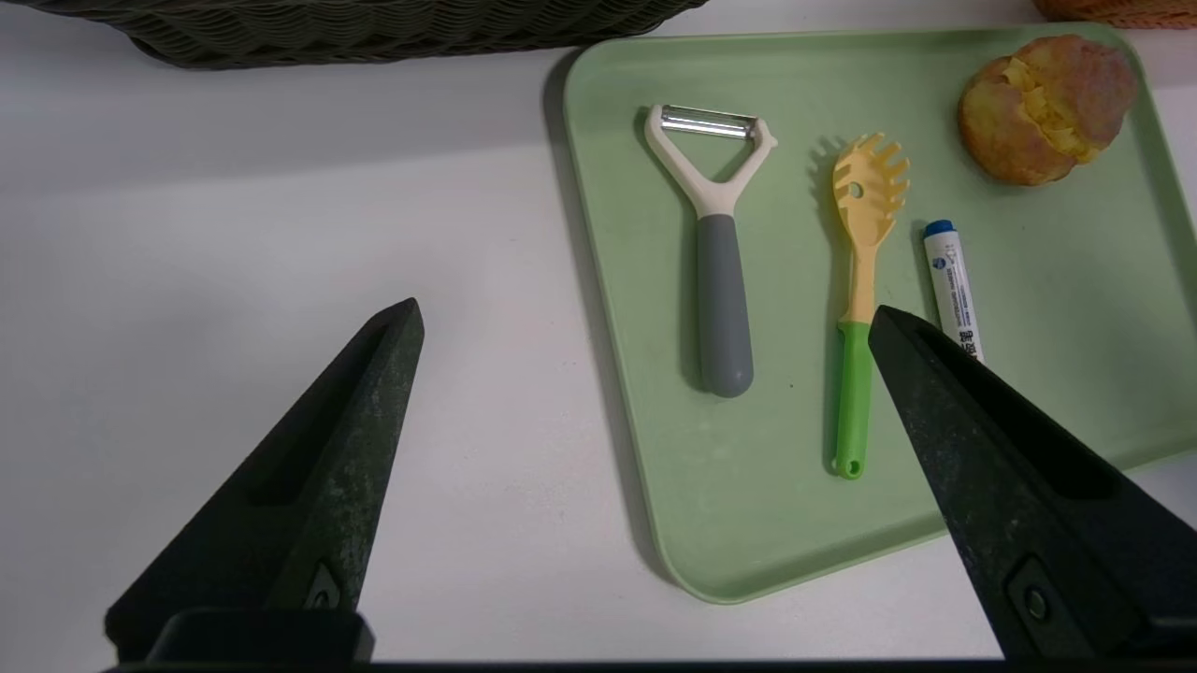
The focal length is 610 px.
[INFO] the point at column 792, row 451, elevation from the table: 0.0 cm
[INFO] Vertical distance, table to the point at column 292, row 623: 19.9 cm
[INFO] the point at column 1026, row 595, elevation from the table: 20.0 cm
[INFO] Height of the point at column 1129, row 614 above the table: 21.6 cm
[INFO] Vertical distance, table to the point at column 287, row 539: 19.0 cm
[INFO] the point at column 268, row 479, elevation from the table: 18.1 cm
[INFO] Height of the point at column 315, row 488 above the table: 18.3 cm
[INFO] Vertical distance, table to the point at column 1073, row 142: 4.4 cm
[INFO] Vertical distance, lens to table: 26.8 cm
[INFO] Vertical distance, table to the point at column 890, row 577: 0.0 cm
